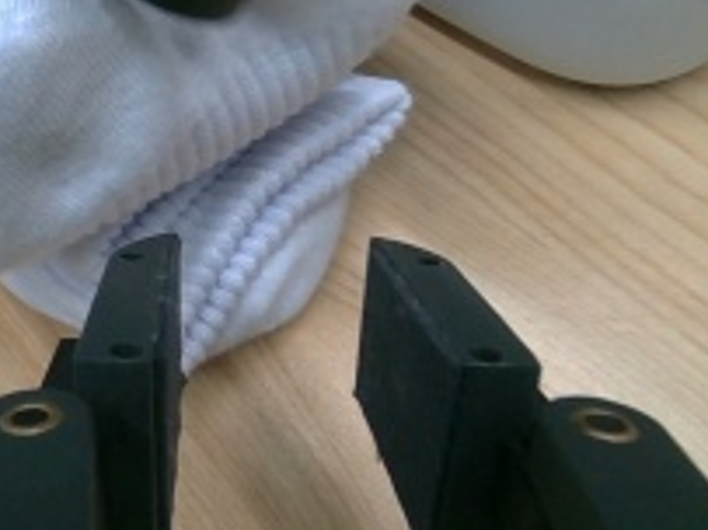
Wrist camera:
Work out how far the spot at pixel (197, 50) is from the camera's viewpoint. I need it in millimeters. Roughly 117 millimeters from the viewpoint.
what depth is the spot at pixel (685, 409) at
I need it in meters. Estimated at 0.139 meters.
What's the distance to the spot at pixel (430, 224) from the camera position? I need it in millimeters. The spot at pixel (430, 224) sits about 157 millimeters away.
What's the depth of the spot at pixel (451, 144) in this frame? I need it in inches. About 6.6 inches.
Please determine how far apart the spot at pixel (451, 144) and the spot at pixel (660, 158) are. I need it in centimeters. I get 4.1 centimeters.
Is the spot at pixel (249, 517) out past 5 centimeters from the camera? Yes
